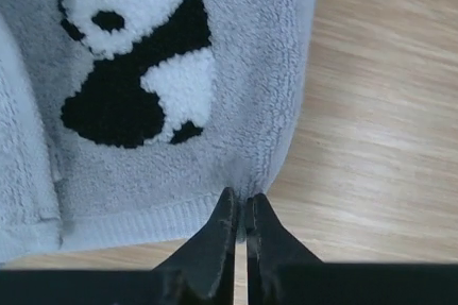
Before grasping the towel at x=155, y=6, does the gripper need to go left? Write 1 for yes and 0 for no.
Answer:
1
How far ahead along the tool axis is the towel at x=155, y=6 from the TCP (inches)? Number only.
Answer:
1.1
